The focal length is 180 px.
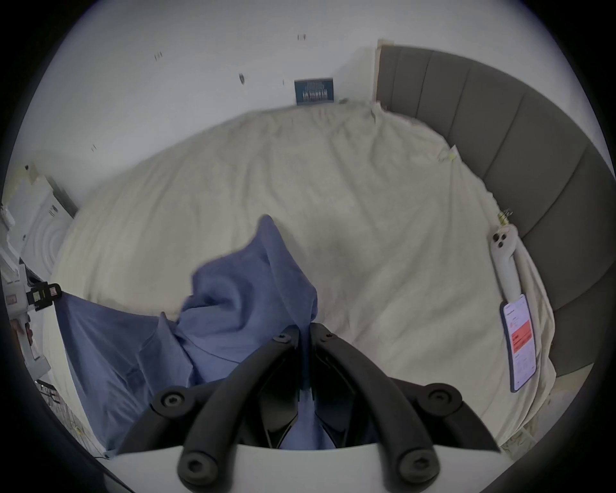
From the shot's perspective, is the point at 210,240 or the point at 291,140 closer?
the point at 210,240

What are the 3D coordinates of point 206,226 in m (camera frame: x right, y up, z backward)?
(-0.179, 0.036, -0.287)

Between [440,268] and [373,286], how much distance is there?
106 millimetres

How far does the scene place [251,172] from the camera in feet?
1.162

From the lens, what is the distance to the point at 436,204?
0.865 feet

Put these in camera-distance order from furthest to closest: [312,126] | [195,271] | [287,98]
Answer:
[287,98] → [312,126] → [195,271]

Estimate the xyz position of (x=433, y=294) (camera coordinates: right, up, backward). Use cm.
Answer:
(16.3, -6.1, -19.6)

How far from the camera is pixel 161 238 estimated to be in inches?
11.16

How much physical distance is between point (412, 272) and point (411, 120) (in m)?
0.503

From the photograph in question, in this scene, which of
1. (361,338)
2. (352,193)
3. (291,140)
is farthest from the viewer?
(291,140)

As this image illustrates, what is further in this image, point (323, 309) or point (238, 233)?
point (238, 233)

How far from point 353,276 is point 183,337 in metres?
0.239

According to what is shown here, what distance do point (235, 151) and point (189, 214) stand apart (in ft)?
0.747

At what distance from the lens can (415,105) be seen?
0.393 m

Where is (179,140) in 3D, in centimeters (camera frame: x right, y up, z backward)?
(-64.1, 52.9, -66.1)

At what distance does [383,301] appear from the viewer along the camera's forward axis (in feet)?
0.660

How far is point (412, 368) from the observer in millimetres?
158

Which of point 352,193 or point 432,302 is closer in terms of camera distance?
point 432,302

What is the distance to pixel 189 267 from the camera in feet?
0.813

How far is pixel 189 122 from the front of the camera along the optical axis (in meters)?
0.609

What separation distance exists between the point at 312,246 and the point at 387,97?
0.706 metres

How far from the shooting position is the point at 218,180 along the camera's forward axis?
1.164ft

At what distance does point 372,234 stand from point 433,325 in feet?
0.492
